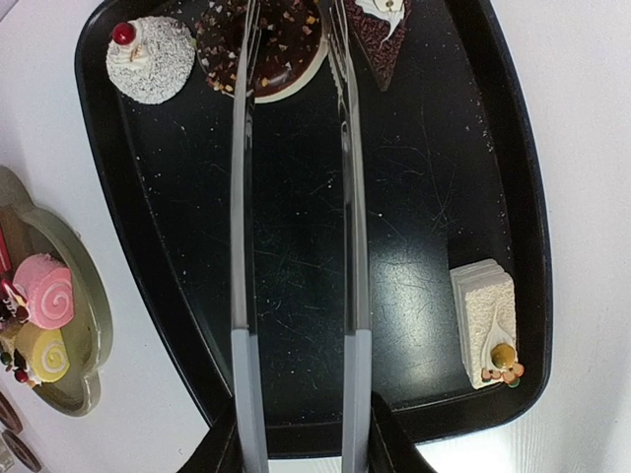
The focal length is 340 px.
[request] is the cherry at pixel [123, 33] right of your jaws?
[reply] no
[request] Keeping the gripper fixed, does the black tray at pixel [424, 197] need to slide rightward to come in line with it?
[reply] no
[request] In the camera image, is the black tray at pixel [424, 197] up or down from the chocolate doughnut at pixel [281, 44]?
[reply] down
